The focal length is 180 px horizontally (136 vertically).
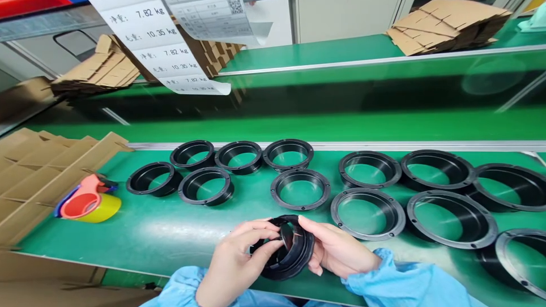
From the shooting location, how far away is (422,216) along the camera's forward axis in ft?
1.046

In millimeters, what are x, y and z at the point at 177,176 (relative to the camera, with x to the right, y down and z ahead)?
(-261, 87, 501)

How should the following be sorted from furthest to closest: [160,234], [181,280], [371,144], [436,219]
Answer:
1. [371,144]
2. [160,234]
3. [436,219]
4. [181,280]

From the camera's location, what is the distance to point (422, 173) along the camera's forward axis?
380 mm

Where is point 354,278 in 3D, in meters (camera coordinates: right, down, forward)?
(0.100, 0.203, 0.193)

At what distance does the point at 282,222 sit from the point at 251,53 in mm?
1503

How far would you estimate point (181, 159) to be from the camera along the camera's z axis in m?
0.524

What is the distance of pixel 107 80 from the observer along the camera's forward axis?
1.133m

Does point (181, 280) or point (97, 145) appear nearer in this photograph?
point (181, 280)

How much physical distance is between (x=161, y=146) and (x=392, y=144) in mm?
729

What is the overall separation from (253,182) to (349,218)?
25.9cm

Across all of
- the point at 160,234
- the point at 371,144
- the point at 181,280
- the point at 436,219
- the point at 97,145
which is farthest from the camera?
the point at 97,145

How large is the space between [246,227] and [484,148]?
583 mm

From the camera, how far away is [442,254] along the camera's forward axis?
27.0 centimetres

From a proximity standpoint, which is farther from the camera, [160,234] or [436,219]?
[160,234]

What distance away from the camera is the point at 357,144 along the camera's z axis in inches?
20.02

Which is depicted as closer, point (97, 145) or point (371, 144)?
point (371, 144)

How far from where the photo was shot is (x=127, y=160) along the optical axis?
0.623m

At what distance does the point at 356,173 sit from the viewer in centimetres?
42.1

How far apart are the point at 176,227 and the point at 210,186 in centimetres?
14.0

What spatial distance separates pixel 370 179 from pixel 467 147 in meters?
0.257

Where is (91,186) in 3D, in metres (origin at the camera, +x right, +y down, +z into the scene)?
(-0.470, 0.114, 0.481)

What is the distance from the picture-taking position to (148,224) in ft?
1.379
